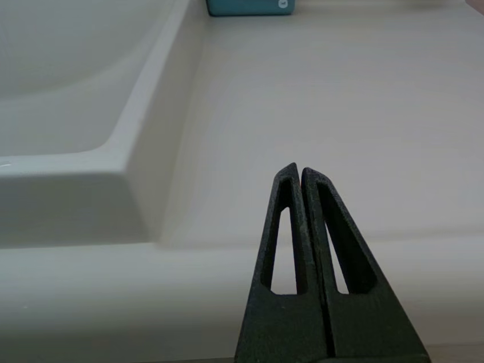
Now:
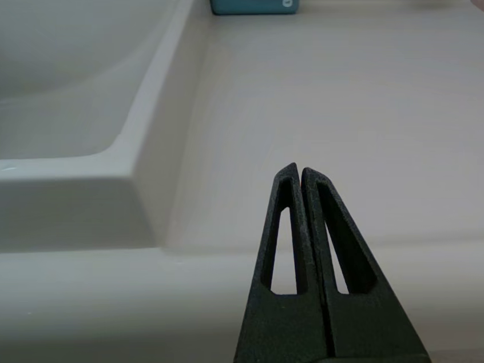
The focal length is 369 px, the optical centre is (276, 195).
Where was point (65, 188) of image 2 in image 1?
[59, 184]
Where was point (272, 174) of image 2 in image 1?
[272, 174]
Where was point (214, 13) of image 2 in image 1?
[210, 14]
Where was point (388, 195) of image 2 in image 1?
[384, 191]
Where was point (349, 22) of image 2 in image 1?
[345, 22]
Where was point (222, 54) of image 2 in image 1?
[218, 54]
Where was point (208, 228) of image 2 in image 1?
[204, 225]
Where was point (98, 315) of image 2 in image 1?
[93, 312]
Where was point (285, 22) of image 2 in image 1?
[281, 22]
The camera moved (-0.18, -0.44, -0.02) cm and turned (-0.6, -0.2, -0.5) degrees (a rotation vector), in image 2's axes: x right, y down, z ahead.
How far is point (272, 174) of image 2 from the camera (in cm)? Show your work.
In image 1: (272, 174)
Lens distortion: small
With the camera's turn undone = (272, 174) rotated by (0.6, 0.2, 0.5) degrees = (273, 170)
Disparity in y = 170 - 174 = -4 px, too small to triangulate
Estimated depth ≈ 25.7 cm
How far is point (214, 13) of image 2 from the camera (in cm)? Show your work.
In image 1: (210, 14)
Lens distortion: small
With the camera's turn undone = (210, 14) rotated by (0.6, 0.2, 0.5) degrees = (213, 9)
Disparity in y = 9 - 13 = -4 px, too small to triangulate
Estimated depth ≈ 46.7 cm
